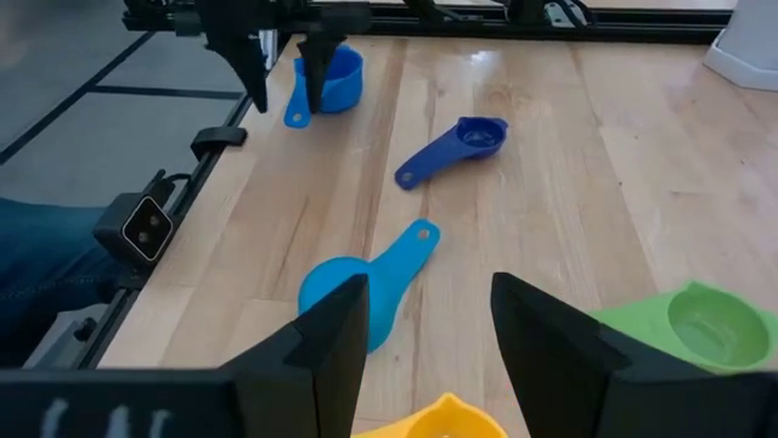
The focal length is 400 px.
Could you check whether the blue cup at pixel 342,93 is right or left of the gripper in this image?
left
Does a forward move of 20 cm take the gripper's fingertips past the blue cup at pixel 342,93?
nope
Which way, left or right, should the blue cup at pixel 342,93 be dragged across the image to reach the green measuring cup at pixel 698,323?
right
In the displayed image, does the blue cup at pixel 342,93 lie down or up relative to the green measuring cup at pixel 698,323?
up
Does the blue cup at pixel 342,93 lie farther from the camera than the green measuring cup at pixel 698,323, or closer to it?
farther
